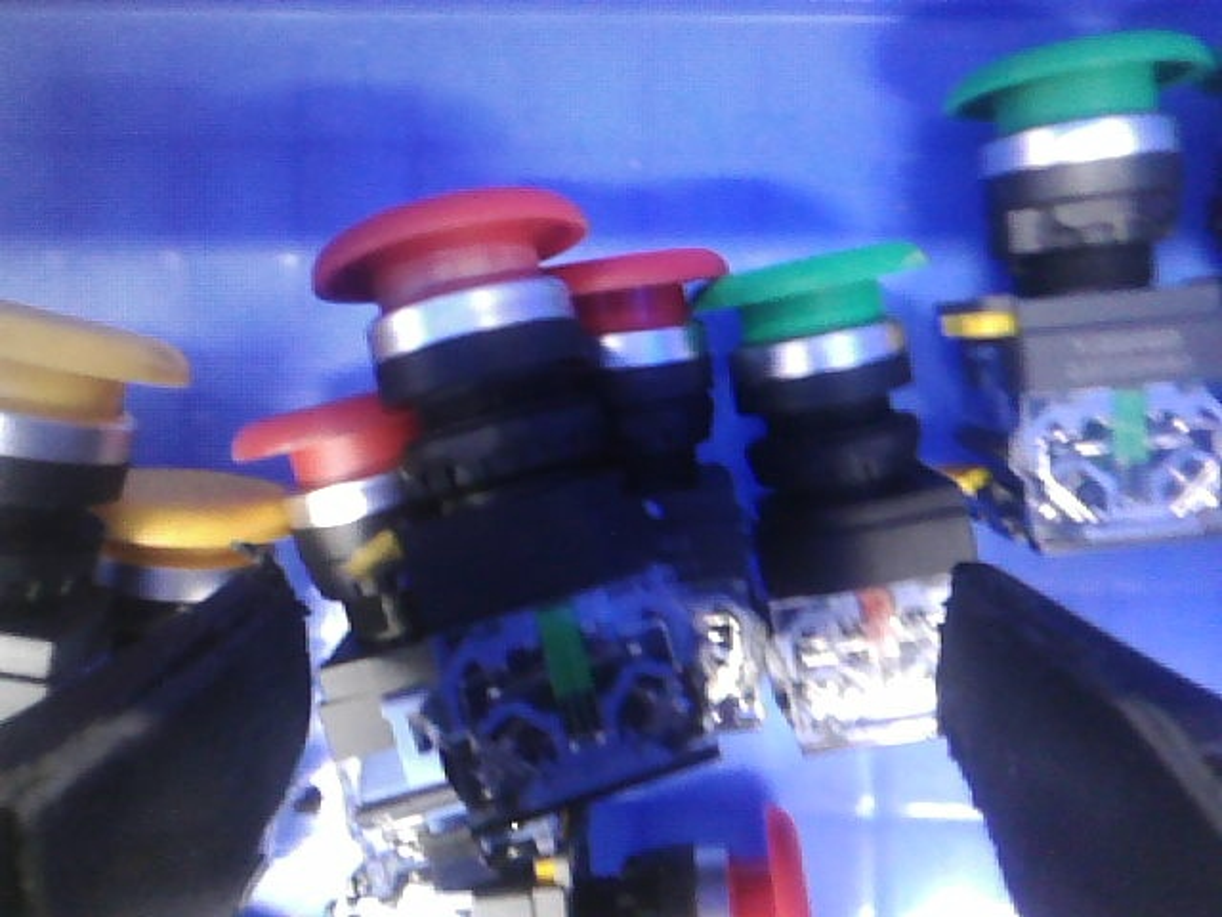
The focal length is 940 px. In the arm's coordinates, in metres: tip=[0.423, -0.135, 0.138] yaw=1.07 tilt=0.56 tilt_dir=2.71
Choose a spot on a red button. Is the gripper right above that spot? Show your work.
Red button: pixel (350, 438)
Going straight down, the gripper lands at: (609, 685)
Error right in the image ≈ -0.040 m
Error up in the image ≈ 0.034 m
Image right, in the arm's axes = (cos(yaw), sin(yaw)) = (cos(1.07), sin(1.07)) = (0.480, 0.877)
Image up, in the arm's axes = (-sin(yaw), cos(yaw)) = (-0.877, 0.480)
Move = error right × image right + error up × image up = -0.040 × (0.480, 0.877) + 0.034 × (-0.877, 0.480) = (-0.049, -0.019) m
New position = tip + move = (0.423, -0.135) + (-0.049, -0.019) = (0.374, -0.154) m
Distance to move = √((-0.049)² + (-0.019)²) = 0.053 m
Lined up (within 0.02 m)? 0.053 ≥ 0.02, so no
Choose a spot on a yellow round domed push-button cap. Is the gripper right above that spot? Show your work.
Yellow round domed push-button cap: pixel (176, 516)
Going straight down, the gripper lands at: (609, 685)
Error right in the image ≈ -0.067 m
Error up in the image ≈ 0.022 m
Image right, in the arm's axes = (cos(yaw), sin(yaw)) = (cos(1.07), sin(1.07)) = (0.480, 0.877)
Image up, in the arm's axes = (-sin(yaw), cos(yaw)) = (-0.877, 0.480)
Move = error right × image right + error up × image up = -0.067 × (0.480, 0.877) + 0.022 × (-0.877, 0.480) = (-0.051, -0.048) m
New position = tip + move = (0.423, -0.135) + (-0.051, -0.048) = (0.372, -0.183) m
Distance to move = √((-0.051)² + (-0.048)²) = 0.070 m
Lined up (within 0.02 m)? 0.070 ≥ 0.02, so no
